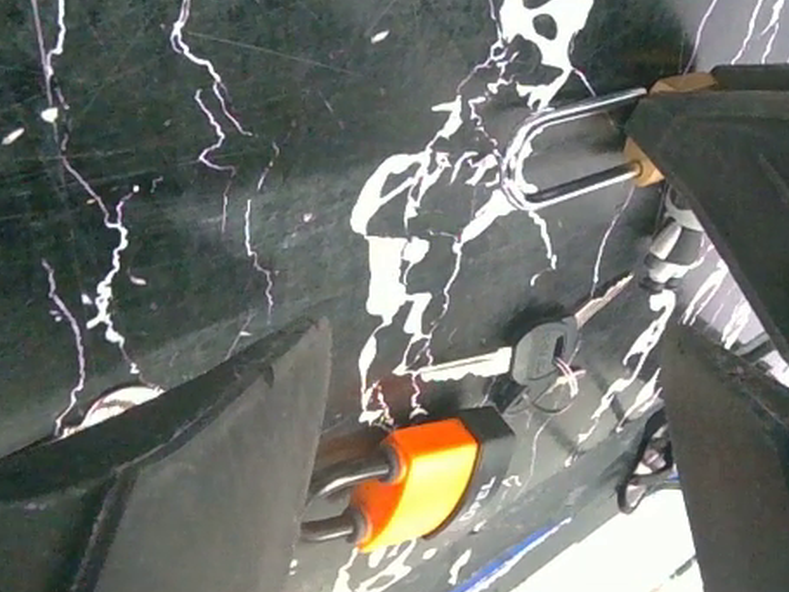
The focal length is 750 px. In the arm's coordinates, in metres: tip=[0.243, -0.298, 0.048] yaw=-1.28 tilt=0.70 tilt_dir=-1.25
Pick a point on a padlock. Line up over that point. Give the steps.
Padlock: at (417, 486)
Spot straight below the gripper: (386, 231)
Error right in the picture ~ -0.014 m, ignoring height (the point only appears right of the landing spot because of the viewpoint)
Error up in the picture ~ -0.085 m
Picture right, in the arm's axes = (cos(yaw), sin(yaw)) = (cos(-1.28), sin(-1.28)) = (0.287, -0.958)
Picture up, in the arm's axes = (-sin(yaw), cos(yaw)) = (0.958, 0.287)
Move = error right * picture right + error up * picture up = -0.014 * (0.287, -0.958) + (-0.085) * (0.958, 0.287) = (-0.085, -0.011) m
New position = tip + move = (0.243, -0.298) + (-0.085, -0.011) = (0.158, -0.309) m
Length of the move = sqrt((-0.085)**2 + (-0.011)**2) = 0.086 m
Lined up already (within 0.02 m)? 0.086 >= 0.02, so no
